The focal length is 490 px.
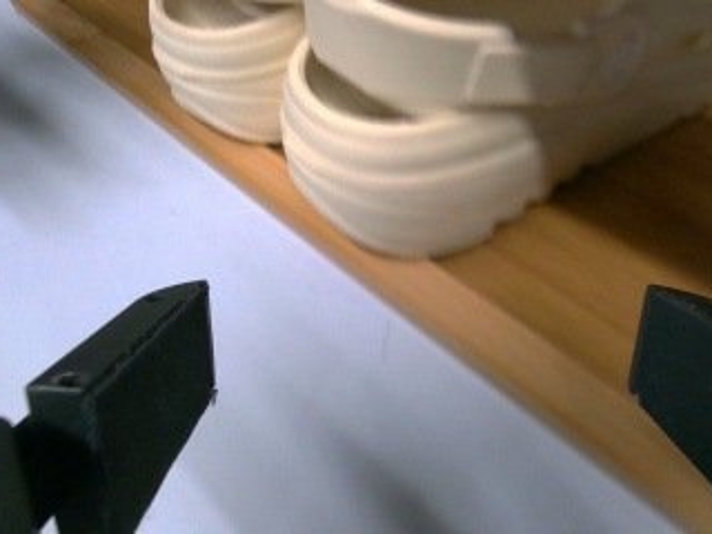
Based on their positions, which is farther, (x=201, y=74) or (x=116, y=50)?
(x=116, y=50)

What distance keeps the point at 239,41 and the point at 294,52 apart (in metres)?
0.02

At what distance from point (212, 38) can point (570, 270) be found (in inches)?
6.18

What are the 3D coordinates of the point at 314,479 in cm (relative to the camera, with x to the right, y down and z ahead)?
(-1.2, 6.2, 14.1)

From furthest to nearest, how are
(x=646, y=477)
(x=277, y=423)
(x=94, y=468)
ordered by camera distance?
1. (x=277, y=423)
2. (x=646, y=477)
3. (x=94, y=468)

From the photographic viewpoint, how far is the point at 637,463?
128 mm

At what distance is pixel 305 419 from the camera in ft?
0.49

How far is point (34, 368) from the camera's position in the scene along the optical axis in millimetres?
169

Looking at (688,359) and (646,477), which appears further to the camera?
(646,477)

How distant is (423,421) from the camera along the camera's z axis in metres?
0.15

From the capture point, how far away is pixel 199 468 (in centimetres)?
14.6

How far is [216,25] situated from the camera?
200 mm

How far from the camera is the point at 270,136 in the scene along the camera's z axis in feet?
0.69

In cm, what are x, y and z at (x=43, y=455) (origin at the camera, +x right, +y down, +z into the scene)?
(-3.8, 2.3, 6.0)

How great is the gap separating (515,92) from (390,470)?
0.12 meters

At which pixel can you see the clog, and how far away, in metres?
(426, 167), 0.149 metres

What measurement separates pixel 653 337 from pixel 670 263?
102 millimetres

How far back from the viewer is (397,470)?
0.14m
